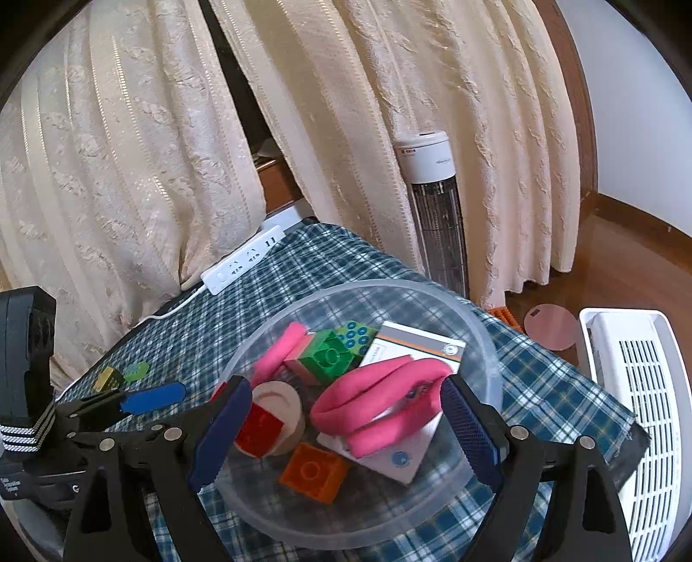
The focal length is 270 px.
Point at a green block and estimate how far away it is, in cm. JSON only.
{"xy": [325, 358], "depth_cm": 19.1}
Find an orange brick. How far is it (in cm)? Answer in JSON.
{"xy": [315, 473], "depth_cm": 13.7}
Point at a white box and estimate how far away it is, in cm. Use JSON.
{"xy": [397, 461], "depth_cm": 12.8}
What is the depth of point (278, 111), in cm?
42.1
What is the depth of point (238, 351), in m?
0.240
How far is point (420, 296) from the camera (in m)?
0.222
